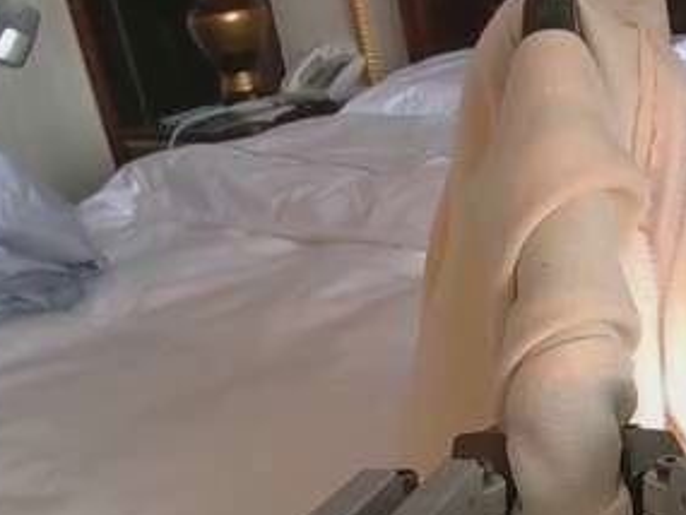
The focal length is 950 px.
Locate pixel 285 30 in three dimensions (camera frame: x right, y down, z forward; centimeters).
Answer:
(-16.4, -68.3, 289.4)

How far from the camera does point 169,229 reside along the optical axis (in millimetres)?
1545

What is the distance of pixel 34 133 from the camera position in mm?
3734

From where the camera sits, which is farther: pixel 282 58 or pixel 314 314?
pixel 282 58

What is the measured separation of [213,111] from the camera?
2.592m

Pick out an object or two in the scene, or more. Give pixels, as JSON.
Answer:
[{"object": "cloth", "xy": [672, 222]}]

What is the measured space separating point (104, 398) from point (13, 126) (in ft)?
9.789

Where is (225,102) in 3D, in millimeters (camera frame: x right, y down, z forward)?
(-314, -430, 2696)

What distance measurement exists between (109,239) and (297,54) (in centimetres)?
144.7

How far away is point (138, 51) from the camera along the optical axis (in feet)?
12.514

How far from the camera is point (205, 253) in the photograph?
4.354 ft

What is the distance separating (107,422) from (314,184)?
58.3cm

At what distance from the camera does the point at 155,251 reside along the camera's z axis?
4.602 ft

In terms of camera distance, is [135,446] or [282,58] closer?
[135,446]

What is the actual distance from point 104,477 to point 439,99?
1.314m

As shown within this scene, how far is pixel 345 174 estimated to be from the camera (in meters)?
1.374

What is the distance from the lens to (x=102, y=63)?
3771mm
